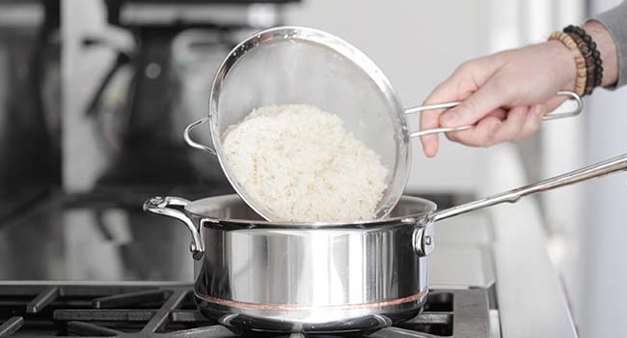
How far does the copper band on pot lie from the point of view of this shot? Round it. Approximately 1.2 m
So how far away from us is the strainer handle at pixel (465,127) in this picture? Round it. Approximately 1.5 m
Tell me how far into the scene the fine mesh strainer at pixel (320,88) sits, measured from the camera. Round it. Approximately 1.5 m
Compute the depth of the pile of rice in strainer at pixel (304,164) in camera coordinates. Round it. Approximately 1.3 m
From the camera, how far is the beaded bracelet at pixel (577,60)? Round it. Approximately 1.5 m
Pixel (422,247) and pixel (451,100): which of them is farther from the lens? Pixel (451,100)
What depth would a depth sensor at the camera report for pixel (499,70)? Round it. Approximately 1.5 m
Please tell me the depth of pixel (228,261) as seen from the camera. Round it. Approximately 1.3 m
